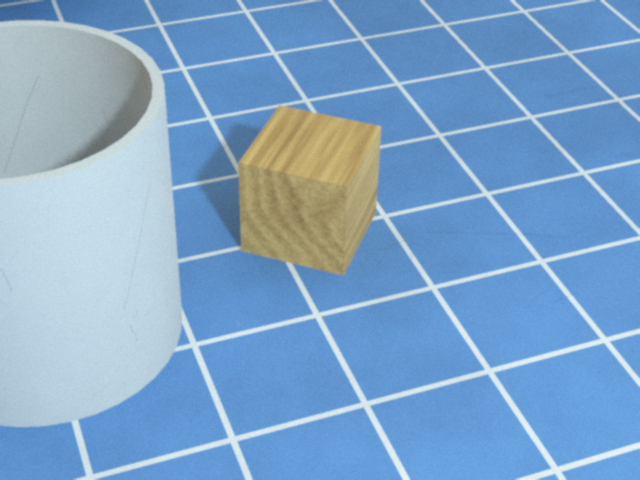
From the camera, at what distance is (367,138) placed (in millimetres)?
360

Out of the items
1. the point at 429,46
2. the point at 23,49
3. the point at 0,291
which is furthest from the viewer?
the point at 429,46

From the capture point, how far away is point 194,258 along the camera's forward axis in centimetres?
36.7

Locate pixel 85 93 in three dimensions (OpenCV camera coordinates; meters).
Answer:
(-0.068, -0.043, 0.331)

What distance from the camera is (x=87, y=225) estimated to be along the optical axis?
276mm

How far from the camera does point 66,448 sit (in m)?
0.305

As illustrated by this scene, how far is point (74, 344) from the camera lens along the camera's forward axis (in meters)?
0.296

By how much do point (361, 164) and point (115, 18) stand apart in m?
0.188

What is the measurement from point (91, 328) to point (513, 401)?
0.390 ft

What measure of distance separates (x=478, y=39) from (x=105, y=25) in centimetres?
15.9

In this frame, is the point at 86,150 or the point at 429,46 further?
the point at 429,46

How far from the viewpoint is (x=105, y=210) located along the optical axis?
0.278 metres

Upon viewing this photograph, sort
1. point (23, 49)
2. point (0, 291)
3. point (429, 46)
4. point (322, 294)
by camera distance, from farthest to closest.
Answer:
point (429, 46)
point (322, 294)
point (23, 49)
point (0, 291)

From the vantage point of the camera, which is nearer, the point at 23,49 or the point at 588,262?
the point at 23,49

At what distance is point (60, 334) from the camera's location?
0.292 m

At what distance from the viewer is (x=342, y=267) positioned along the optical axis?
360 mm

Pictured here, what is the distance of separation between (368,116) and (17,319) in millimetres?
189

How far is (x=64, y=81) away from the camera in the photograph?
33.0 centimetres

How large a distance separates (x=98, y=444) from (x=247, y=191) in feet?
0.305

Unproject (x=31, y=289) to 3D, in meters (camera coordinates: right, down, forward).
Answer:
(-0.071, 0.012, 0.280)

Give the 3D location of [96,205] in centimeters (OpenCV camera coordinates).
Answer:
(-5.4, -0.8, 27.5)

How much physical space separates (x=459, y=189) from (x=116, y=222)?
154mm
